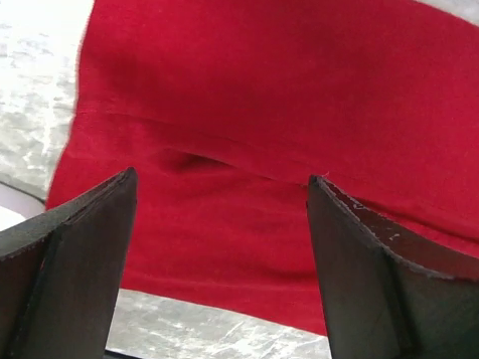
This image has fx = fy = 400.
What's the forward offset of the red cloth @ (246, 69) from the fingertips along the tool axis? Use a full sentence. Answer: Only counting the approach direction, the red cloth @ (246, 69) is forward of the fingertip plane by 75 mm.
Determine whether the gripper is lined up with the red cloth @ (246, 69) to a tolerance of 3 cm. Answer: yes
